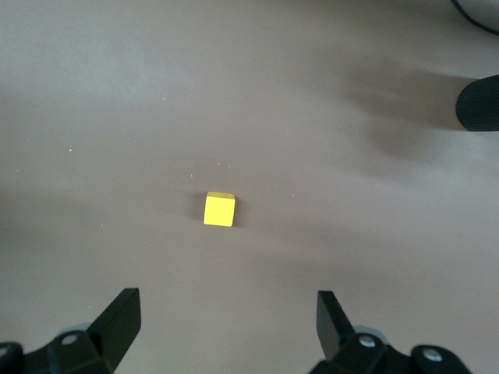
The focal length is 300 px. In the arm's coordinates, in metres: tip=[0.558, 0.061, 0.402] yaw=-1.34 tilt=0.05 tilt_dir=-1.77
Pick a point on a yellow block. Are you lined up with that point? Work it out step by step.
Yellow block: pixel (221, 204)
Spot straight below the gripper: (234, 191)
Offset right in the image ≈ -0.023 m
Offset up in the image ≈ -0.016 m
Image right, in the arm's axes = (cos(yaw), sin(yaw)) = (cos(-1.34), sin(-1.34)) = (0.229, -0.973)
Image up, in the arm's axes = (-sin(yaw), cos(yaw)) = (0.973, 0.229)
Move = offset right * image right + offset up * image up = -0.023 * (0.229, -0.973) + (-0.016) * (0.973, 0.229) = (-0.021, 0.019) m
Goal = tip + move = (0.558, 0.061) + (-0.021, 0.019) = (0.537, 0.080) m
Length of the move = sqrt((-0.021)^2 + 0.019^2) = 0.028 m
Lined up (within 0.02 m)? 0.028 >= 0.02, so no
